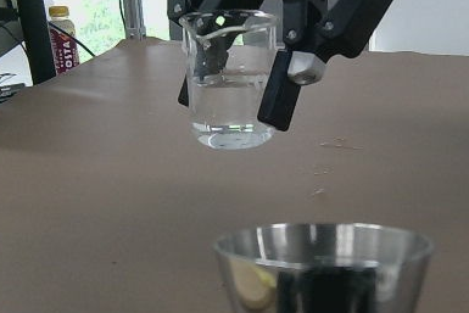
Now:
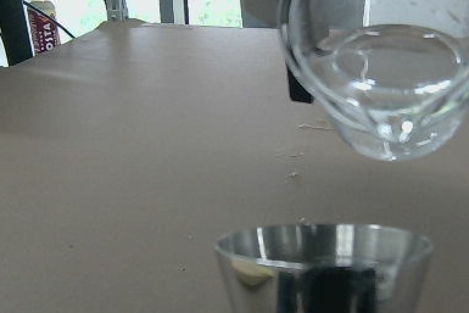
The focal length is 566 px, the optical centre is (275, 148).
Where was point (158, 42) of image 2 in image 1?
[176, 60]
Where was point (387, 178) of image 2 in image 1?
[408, 196]
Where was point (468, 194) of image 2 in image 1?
out of view
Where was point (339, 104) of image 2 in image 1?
moved
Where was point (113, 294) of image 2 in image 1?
[156, 307]
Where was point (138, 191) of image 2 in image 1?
[170, 209]
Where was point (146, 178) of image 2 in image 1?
[177, 196]
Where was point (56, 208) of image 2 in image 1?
[94, 225]
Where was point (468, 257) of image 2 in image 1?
out of view
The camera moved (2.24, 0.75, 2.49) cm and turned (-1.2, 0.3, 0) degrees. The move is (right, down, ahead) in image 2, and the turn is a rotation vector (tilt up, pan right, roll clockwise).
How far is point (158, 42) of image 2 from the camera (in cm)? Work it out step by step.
In image 1: (176, 60)
Lens distortion: small
With the camera's turn undone = (176, 60) rotated by (1.2, -0.3, 0) degrees = (173, 48)
Disparity in x = 173 − 158 = 15 px
Pixels from centre = 173 − 275 = -102 px
Depth = (focal length × move right − pixels from centre × move ahead) / disparity = (566 × 2.24 − (-102) × 2.49) / 15 = (1267.84 − (-253.98)) / 15 = 1521.82 / 15 = 101.5 cm
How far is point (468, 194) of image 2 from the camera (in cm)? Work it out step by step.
In image 1: out of view, so can't triangulate
Depth by eye ≈ 51.5 cm
